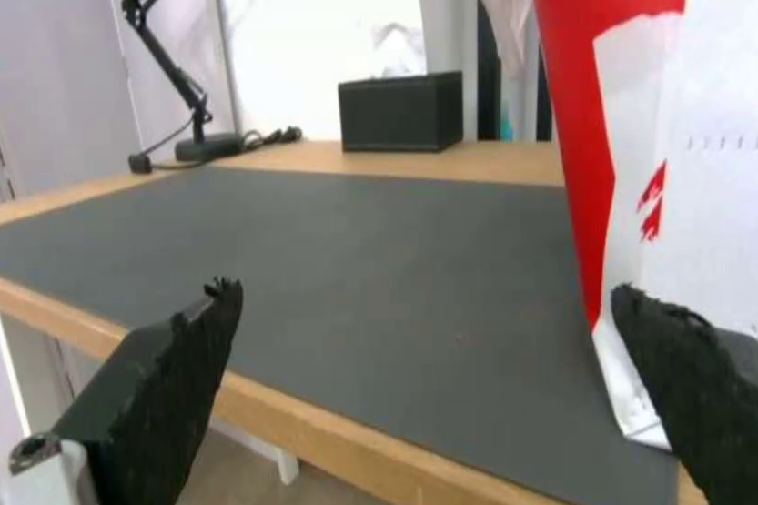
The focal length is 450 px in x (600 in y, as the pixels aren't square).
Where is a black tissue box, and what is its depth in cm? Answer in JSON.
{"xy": [398, 110], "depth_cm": 78.4}
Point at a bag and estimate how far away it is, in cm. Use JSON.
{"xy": [734, 151], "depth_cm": 16.8}
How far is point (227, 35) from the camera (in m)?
1.107
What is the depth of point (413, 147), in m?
0.790
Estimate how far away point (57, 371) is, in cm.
101.1
